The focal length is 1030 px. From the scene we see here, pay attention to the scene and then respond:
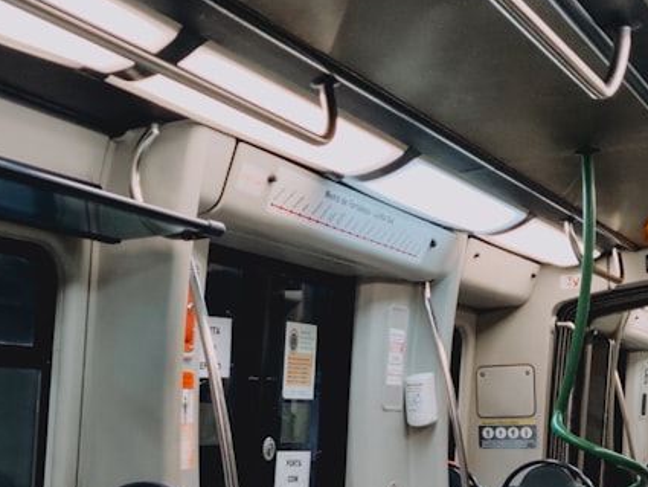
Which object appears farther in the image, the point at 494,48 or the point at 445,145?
the point at 445,145

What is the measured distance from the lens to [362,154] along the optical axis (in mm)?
3969

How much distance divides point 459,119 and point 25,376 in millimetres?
1802

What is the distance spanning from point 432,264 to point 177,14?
303cm

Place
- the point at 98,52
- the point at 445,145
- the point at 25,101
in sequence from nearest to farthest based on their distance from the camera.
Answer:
the point at 98,52 < the point at 25,101 < the point at 445,145

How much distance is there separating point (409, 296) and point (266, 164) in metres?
1.79

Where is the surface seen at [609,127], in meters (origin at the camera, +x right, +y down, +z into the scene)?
(1.02, -0.41, 3.85)

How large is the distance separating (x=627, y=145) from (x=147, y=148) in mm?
1847

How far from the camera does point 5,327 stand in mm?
3508

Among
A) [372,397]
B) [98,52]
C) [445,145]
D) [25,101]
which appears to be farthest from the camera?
[372,397]

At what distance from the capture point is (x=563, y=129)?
12.7 ft

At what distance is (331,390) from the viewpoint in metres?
5.39

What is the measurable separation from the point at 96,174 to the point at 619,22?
6.02ft

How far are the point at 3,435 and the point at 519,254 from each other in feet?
12.5

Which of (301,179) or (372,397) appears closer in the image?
(301,179)

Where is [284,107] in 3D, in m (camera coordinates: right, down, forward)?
(-0.13, -0.42, 3.30)

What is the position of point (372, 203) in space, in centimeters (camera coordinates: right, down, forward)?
(22, -18, 478)

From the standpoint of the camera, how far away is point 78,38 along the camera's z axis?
2.58 metres

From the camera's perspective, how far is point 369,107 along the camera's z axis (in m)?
3.61

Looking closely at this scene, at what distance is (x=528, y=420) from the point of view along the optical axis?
647cm

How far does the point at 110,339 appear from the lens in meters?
3.73

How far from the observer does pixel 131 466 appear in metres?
3.61

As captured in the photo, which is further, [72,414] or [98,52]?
[72,414]
